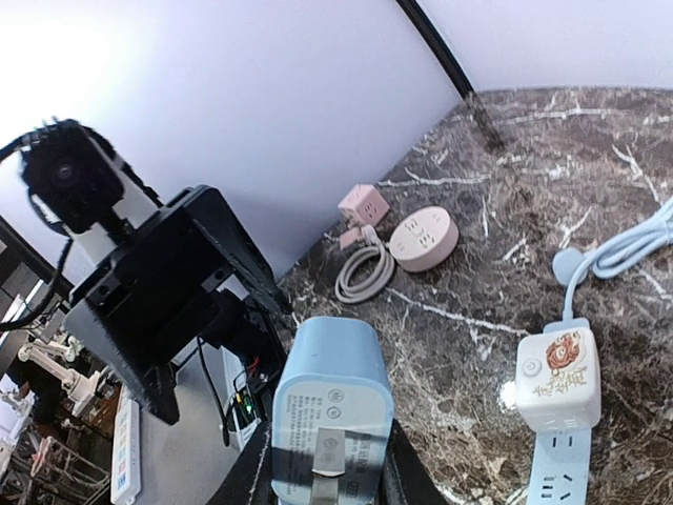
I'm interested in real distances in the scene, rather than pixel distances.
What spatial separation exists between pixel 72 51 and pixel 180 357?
0.73 meters

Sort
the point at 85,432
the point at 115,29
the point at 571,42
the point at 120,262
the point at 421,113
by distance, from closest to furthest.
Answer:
the point at 120,262 < the point at 571,42 < the point at 115,29 < the point at 421,113 < the point at 85,432

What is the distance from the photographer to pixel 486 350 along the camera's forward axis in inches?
13.11

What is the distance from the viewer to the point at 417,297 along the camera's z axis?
1.490ft

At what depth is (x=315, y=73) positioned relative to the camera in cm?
71.0

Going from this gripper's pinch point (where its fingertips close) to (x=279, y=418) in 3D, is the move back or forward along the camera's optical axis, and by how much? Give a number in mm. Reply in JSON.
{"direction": "back", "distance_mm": 17}

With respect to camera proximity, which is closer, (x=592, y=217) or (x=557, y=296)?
(x=557, y=296)

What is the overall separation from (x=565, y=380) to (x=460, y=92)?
84.9cm

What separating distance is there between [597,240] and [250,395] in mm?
523

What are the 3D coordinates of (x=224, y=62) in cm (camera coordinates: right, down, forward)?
(-20.6, -38.4, 63.8)

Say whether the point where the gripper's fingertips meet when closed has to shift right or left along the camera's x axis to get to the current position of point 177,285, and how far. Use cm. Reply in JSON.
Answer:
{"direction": "left", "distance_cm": 8.5}

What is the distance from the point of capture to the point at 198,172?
26.88 inches

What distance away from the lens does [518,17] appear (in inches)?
20.62

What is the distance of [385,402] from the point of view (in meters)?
0.08

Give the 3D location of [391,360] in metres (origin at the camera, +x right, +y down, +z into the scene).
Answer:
(0.077, 0.126, 0.410)

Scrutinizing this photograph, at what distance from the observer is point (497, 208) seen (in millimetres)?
461

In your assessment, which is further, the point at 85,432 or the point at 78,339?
the point at 85,432

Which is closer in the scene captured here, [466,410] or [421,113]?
[466,410]

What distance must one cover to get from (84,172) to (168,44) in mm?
622

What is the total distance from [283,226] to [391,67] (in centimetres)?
45.2

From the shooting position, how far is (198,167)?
0.68 m

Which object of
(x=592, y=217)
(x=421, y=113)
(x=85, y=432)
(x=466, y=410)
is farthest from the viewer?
(x=85, y=432)

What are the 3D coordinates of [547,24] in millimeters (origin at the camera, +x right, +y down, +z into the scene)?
(406, -420, 485)

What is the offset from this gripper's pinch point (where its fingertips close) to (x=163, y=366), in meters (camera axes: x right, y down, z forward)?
(-0.089, 0.009, 0.082)

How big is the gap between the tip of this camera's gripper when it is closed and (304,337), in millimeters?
30

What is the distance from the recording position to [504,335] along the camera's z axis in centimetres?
33.0

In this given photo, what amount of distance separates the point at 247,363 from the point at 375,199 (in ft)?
1.19
